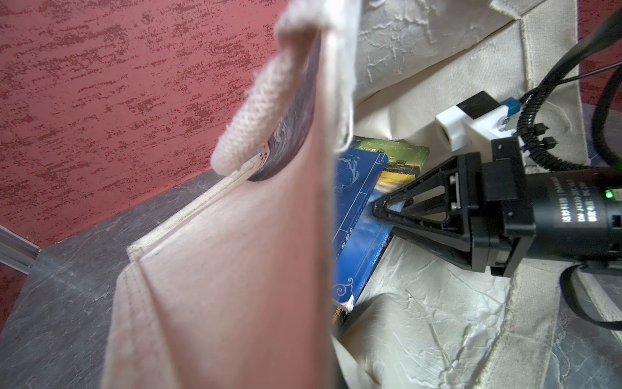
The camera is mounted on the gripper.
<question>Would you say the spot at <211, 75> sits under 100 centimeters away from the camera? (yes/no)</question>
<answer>yes</answer>
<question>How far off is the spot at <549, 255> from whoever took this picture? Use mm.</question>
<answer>Its depth is about 140 millimeters.</answer>
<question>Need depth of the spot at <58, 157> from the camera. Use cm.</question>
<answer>Somewhere near 41.4 centimeters.</answer>
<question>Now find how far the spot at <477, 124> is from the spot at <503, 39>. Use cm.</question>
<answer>That's roughly 8.8 centimeters.</answer>
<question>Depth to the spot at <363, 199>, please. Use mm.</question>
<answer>It's roughly 238 millimeters from the lens.</answer>
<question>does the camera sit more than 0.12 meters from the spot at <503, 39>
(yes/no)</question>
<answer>yes</answer>
